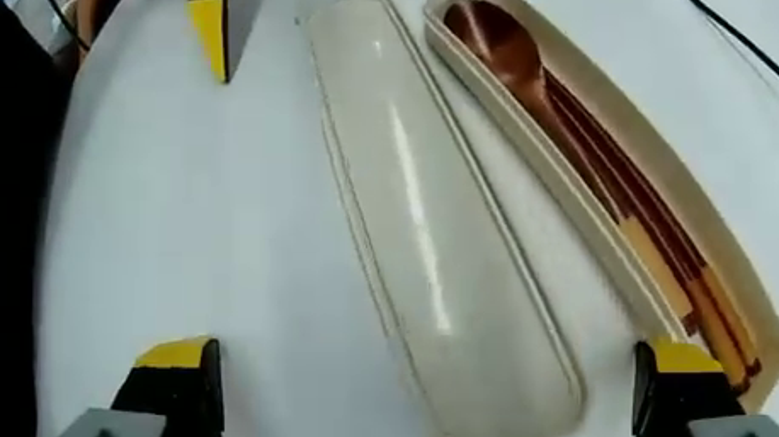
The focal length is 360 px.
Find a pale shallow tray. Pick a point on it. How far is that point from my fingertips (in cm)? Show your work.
Where the fingertips would meet: pixel (449, 334), depth ~ 12.8 cm
Pale shallow tray: pixel (466, 320), depth ~ 11.8 cm
Ahead = object depth - fingertip depth = 11.8 - 12.8 = -1.0 cm
Right of the fingertips ~ 0.5 cm
Down from the fingertips ~ -0.9 cm
Total distance = sqrt(ahead**2 + right**2 + down**2) = sqrt((-1.0)**2 + 0.5**2 + (-0.9)**2) = 1.4 cm
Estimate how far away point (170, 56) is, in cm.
19.3
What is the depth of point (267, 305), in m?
0.12
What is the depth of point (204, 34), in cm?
15.7
